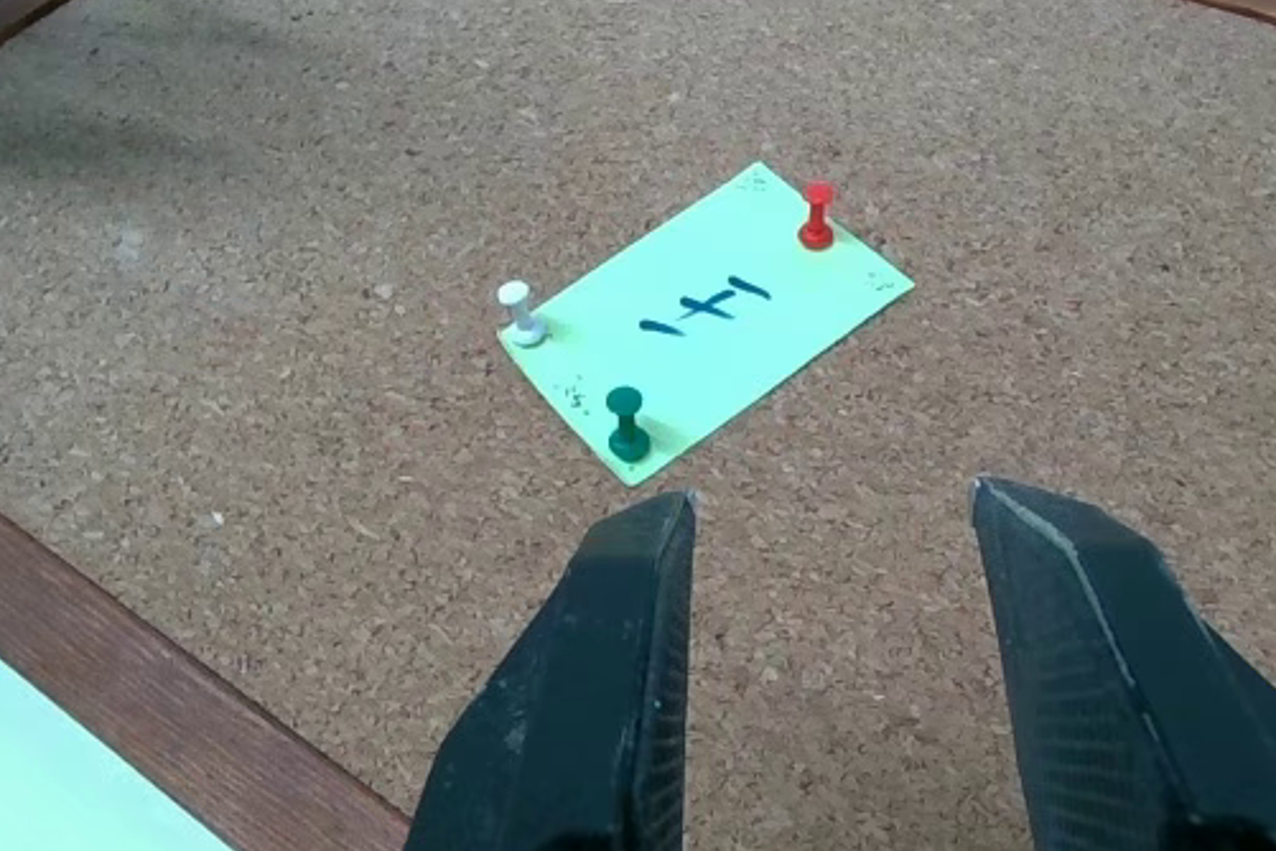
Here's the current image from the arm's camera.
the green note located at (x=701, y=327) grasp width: 64 millimetres
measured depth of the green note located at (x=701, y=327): 206 millimetres
